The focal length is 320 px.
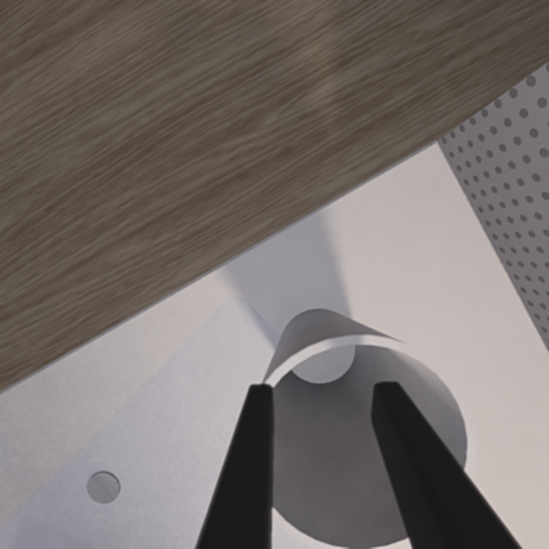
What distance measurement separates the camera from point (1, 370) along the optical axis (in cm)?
107.9

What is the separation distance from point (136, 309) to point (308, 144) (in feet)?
2.548

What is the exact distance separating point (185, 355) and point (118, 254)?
0.949 metres

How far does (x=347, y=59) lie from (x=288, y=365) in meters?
1.147

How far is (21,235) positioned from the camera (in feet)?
3.428

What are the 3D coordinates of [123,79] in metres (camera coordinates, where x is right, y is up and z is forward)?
(-0.481, 0.617, 1.003)

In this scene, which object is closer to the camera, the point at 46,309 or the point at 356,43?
the point at 356,43

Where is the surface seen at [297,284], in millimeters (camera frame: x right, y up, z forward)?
(16, -7, 213)

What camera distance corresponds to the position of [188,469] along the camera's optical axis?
0.733 ft

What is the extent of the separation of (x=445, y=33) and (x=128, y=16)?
0.984 metres

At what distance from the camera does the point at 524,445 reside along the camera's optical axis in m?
0.217

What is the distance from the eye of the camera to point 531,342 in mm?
212

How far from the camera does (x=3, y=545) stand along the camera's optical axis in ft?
0.757

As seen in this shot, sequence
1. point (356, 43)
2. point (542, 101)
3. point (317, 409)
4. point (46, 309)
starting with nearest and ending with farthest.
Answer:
point (317, 409) < point (542, 101) < point (356, 43) < point (46, 309)

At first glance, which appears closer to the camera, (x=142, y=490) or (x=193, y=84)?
(x=142, y=490)

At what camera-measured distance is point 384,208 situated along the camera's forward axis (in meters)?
0.208

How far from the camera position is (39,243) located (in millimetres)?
1045
